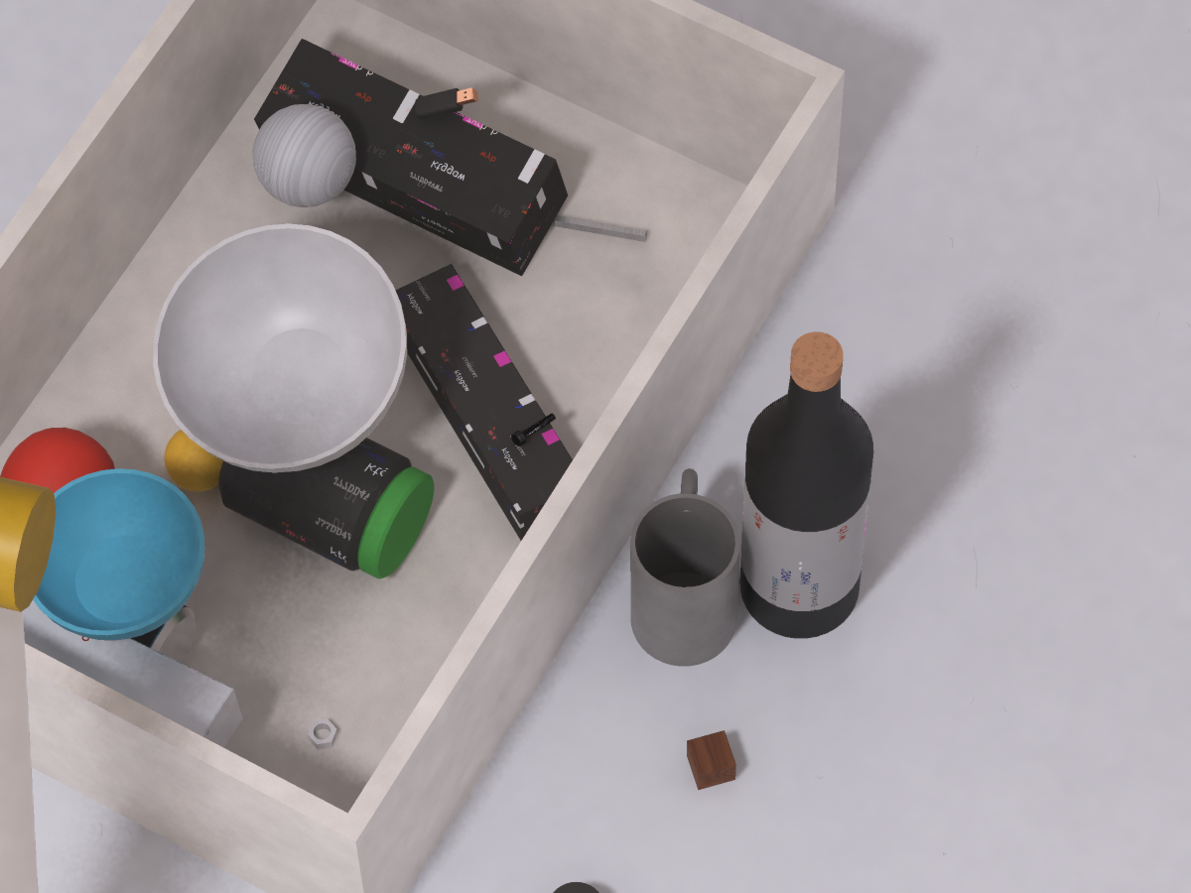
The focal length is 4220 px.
If I'm looking through this camera, how far away is the ball near [304, 155]? (Unit: meters) Leave out the unit.
2.69

The plug near [444, 102] is how far from the camera? (Unit: meters) Leave out the unit.
2.74

Tell me the distance from the viewpoint to the cube near [711, 760]. (Unit: meters) Leave out the unit.
2.60

depth of the point at [733, 159]
(Unit: meters) Leave out the unit.
2.80

